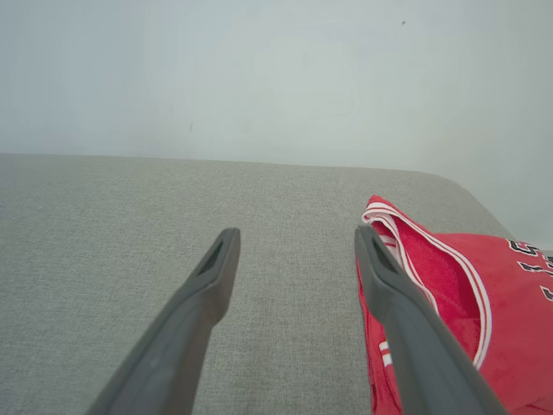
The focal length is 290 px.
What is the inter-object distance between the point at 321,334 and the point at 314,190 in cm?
20.5

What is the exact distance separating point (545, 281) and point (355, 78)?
432 mm

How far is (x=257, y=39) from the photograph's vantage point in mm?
504

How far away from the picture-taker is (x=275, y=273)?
0.246 m

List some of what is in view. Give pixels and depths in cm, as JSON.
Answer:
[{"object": "jersey", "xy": [520, 323], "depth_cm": 17.1}]

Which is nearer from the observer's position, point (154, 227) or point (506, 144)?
point (154, 227)

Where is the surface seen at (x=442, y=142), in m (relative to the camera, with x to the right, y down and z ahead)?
(0.331, -0.132, 0.551)

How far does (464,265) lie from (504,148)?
49.8 centimetres

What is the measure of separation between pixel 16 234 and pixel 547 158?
2.810ft

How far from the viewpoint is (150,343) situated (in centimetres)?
6.4

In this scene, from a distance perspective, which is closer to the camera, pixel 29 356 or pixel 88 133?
pixel 29 356

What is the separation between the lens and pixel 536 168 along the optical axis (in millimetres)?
552

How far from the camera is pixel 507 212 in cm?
61.1

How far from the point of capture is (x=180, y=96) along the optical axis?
567 mm

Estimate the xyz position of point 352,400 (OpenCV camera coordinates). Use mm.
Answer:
(47, 120, 166)

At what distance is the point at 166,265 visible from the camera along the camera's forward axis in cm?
25.3

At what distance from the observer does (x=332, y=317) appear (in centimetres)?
21.1

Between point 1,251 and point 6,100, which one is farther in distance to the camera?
point 6,100
